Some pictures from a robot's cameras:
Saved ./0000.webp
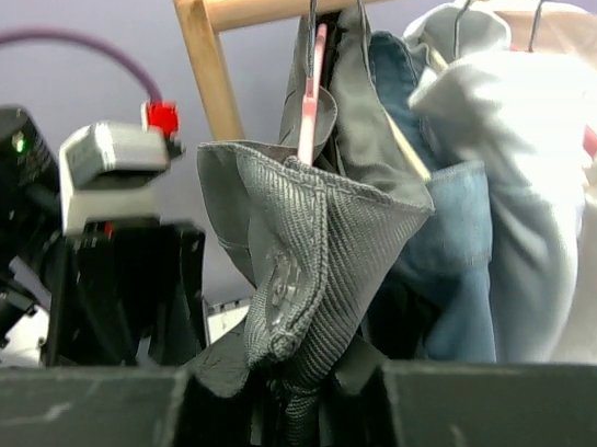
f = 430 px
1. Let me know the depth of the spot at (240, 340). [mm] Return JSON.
{"result_mm": 94}
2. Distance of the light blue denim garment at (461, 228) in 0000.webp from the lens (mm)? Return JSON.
{"result_mm": 197}
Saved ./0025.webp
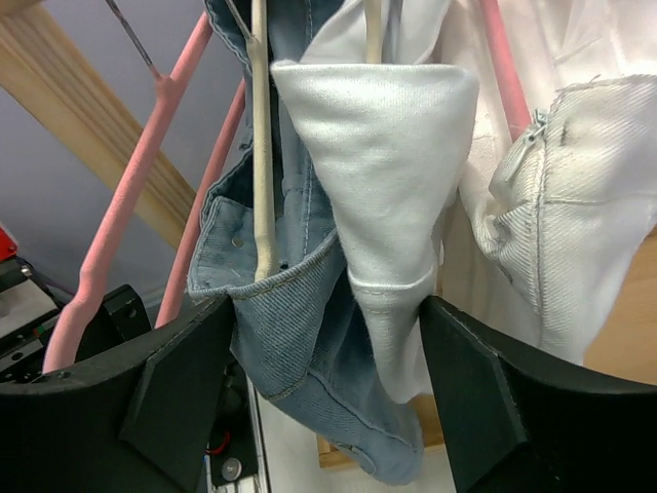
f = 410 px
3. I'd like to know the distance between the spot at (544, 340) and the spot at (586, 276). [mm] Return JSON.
{"result_mm": 22}
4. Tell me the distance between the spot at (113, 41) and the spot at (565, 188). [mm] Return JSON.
{"result_mm": 532}
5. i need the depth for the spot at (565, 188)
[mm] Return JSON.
{"result_mm": 107}
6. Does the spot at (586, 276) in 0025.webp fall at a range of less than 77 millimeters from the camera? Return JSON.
{"result": false}
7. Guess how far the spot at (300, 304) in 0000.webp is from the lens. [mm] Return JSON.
{"result_mm": 80}
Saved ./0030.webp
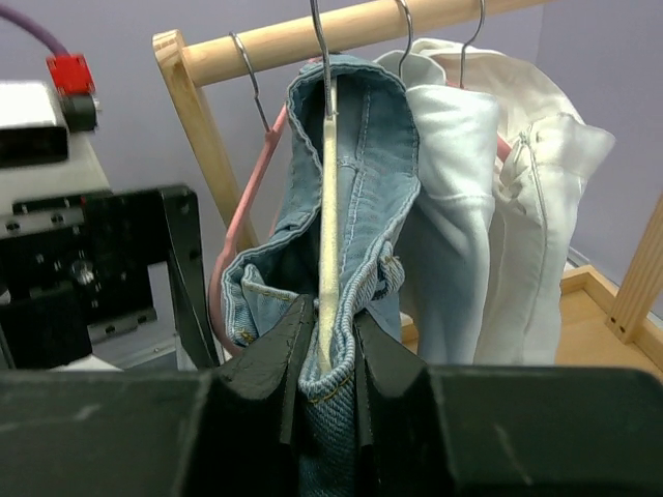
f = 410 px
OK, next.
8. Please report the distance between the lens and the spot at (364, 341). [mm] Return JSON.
{"result_mm": 98}
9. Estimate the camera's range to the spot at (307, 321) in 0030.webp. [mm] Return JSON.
{"result_mm": 116}
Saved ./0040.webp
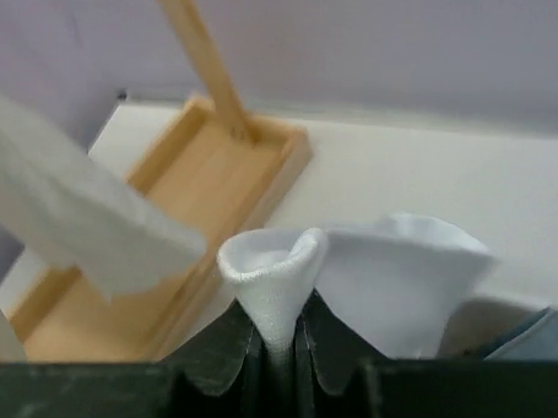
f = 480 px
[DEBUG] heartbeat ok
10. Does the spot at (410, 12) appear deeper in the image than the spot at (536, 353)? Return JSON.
{"result": true}
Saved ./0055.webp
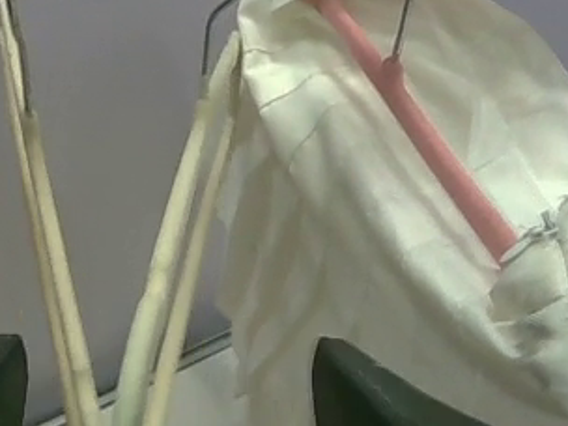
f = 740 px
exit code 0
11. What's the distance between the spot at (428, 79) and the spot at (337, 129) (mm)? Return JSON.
{"result_mm": 48}
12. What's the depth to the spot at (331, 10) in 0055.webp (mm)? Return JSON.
{"result_mm": 344}
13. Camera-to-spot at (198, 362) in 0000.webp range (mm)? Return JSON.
{"result_mm": 83}
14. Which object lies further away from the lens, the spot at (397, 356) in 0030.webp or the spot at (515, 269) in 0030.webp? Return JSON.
{"result": "spot at (515, 269) in 0030.webp"}
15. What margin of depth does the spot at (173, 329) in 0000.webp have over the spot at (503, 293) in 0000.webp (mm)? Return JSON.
{"result_mm": 38}
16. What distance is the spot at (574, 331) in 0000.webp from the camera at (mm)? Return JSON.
{"result_mm": 248}
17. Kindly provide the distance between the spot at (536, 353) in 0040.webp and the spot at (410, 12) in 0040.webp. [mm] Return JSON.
{"result_mm": 469}
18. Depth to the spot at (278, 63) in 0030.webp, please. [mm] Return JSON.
{"result_mm": 291}
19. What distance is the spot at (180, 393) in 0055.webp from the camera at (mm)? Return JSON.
{"result_mm": 781}
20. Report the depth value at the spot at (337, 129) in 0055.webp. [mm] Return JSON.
{"result_mm": 317}
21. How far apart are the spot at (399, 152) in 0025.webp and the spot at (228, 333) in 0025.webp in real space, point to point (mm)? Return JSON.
{"result_mm": 84}
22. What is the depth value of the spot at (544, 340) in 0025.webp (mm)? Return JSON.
{"result_mm": 119}
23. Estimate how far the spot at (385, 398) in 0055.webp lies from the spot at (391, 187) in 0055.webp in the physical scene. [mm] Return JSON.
{"result_mm": 196}
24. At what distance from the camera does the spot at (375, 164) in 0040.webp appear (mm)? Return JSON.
{"result_mm": 716}
